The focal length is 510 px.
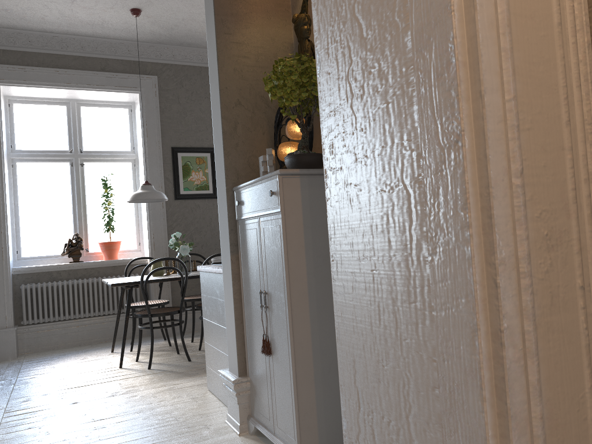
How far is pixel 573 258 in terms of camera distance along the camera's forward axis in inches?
25.8

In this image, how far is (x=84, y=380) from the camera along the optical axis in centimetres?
405

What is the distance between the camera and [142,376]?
4055 millimetres

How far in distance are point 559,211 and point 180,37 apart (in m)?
5.71

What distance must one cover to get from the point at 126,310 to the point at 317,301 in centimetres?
285

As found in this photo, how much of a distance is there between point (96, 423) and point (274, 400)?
4.33 ft

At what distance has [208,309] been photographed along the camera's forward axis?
340 cm

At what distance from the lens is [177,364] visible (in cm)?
435

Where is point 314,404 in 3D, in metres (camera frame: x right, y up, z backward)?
(-0.02, -0.78, -2.17)

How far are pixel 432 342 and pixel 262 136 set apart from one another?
2.28m

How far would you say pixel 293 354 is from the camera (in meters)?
2.14

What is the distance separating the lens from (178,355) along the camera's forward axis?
4.69m

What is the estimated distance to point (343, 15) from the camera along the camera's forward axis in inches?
33.7

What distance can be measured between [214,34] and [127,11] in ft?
8.93

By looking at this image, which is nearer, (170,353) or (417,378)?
(417,378)

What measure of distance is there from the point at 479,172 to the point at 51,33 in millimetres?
5839

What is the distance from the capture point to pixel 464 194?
2.04 feet

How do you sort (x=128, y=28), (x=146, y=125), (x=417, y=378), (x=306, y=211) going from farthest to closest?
(x=146, y=125) > (x=128, y=28) > (x=306, y=211) > (x=417, y=378)

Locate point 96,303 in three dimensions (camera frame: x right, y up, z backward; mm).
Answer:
(-2423, -887, -5593)

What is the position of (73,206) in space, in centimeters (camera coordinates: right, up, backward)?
(-278, 18, -581)

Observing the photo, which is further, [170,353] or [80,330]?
[80,330]

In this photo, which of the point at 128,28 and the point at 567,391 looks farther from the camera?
the point at 128,28

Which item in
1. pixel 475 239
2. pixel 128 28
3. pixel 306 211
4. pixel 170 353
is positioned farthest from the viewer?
pixel 128 28
